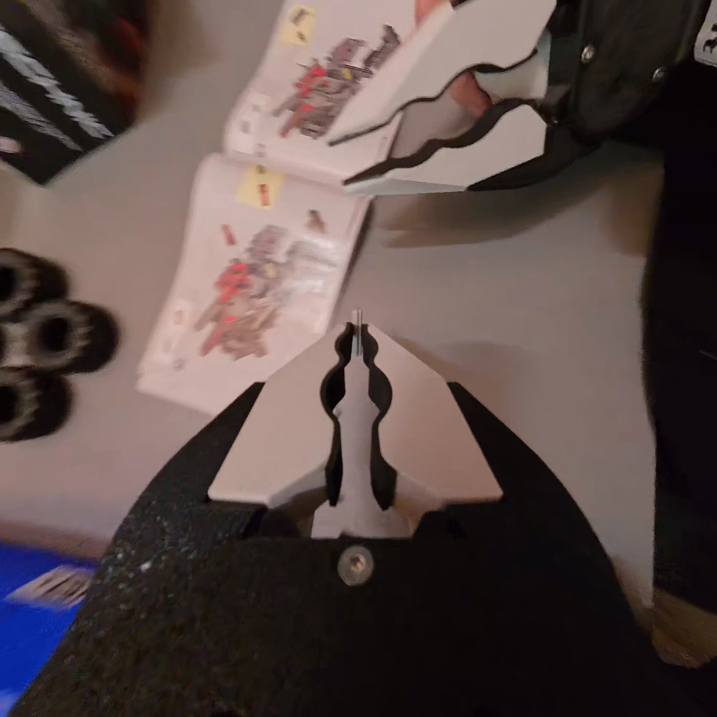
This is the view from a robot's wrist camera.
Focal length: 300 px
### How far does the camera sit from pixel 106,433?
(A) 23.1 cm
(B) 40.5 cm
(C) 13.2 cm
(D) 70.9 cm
(A) 23.1 cm

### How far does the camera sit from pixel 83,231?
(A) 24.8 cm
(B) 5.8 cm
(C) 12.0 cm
(A) 24.8 cm

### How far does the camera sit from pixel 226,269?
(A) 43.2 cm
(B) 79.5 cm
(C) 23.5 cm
(C) 23.5 cm

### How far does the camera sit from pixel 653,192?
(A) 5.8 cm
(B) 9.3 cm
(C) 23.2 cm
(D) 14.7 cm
(C) 23.2 cm

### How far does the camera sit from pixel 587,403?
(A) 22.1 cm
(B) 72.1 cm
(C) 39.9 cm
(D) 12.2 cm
(A) 22.1 cm

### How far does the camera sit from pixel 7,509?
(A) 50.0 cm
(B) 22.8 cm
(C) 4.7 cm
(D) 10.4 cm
(B) 22.8 cm

